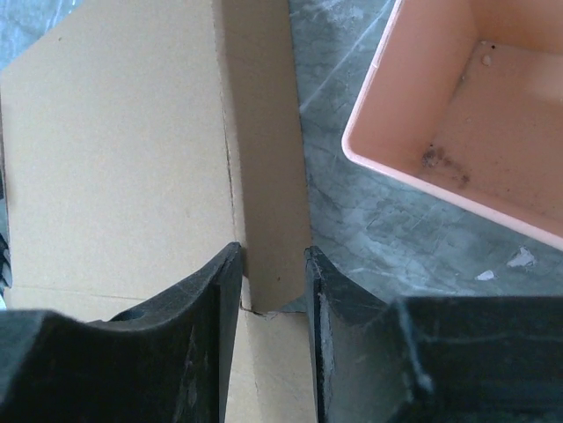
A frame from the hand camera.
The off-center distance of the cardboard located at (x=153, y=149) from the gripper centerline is 6.6cm left.
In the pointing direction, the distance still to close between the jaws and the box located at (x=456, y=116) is 4.8cm.
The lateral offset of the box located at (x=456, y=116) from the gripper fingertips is 7.8cm right.
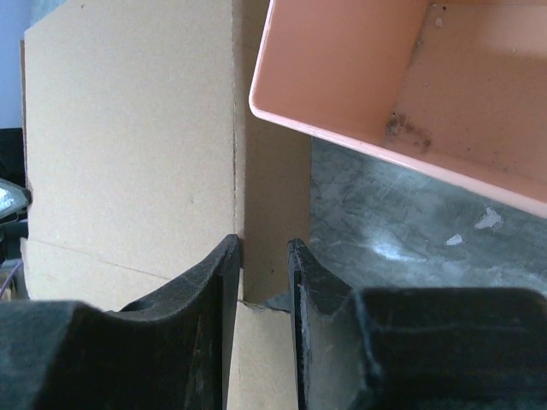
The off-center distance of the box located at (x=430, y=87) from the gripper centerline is 6.9cm right.
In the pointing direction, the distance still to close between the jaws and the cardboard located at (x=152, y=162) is 4.9cm.
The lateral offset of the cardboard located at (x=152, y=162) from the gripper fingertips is 6.6cm left.
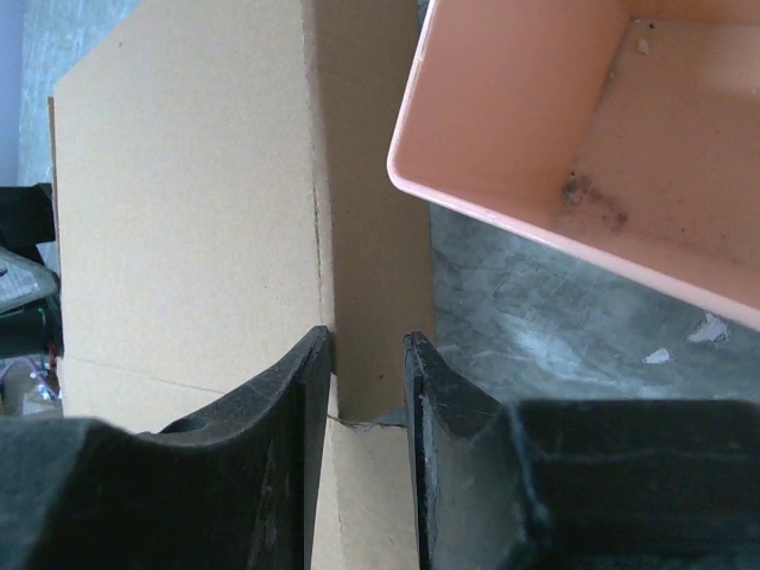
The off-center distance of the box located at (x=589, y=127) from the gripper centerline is 6.7cm right.
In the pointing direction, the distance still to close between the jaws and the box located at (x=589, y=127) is 5.1cm.
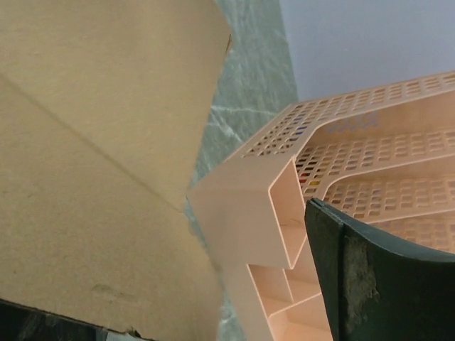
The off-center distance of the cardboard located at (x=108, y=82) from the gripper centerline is 5.7cm left.
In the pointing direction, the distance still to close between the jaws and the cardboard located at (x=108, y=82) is 3.5cm.
